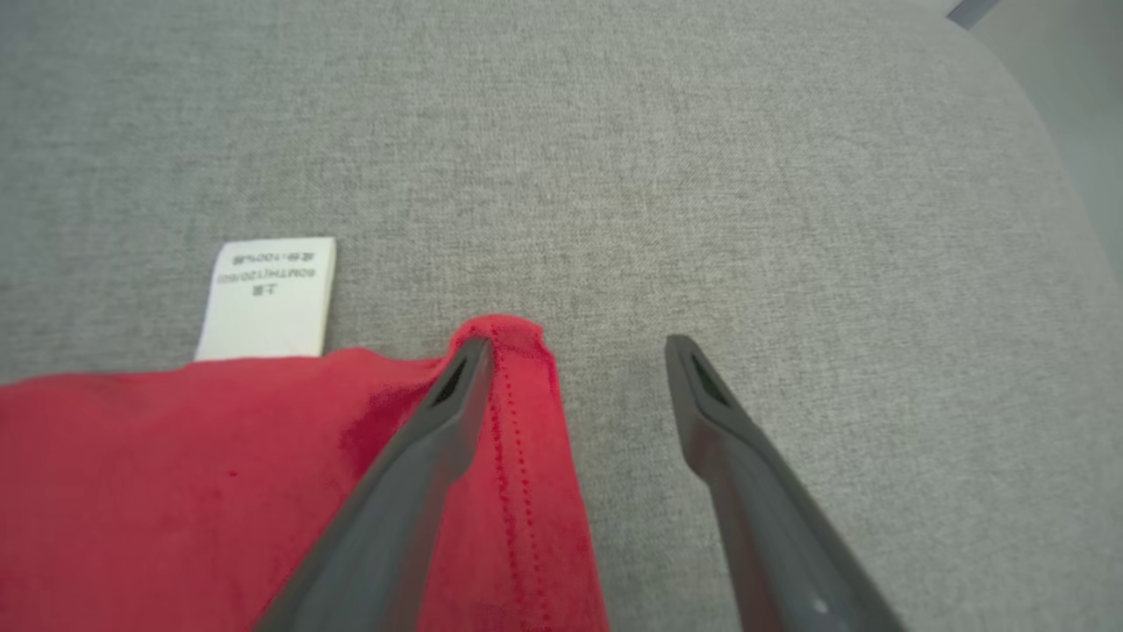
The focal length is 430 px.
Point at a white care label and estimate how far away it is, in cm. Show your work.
Pixel: (268, 298)
Endpoints: (207, 301), (331, 295)
Apparent span = sqrt((331 - 207)**2 + (301 - 295)**2) = 124 px
Real span ~ 2.8 cm
Distance = focal length * real span / apparent span = 430 * 2.8 / 124 = 9.7 cm
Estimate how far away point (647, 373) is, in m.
0.112
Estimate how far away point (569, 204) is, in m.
0.122
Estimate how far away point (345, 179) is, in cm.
11.3
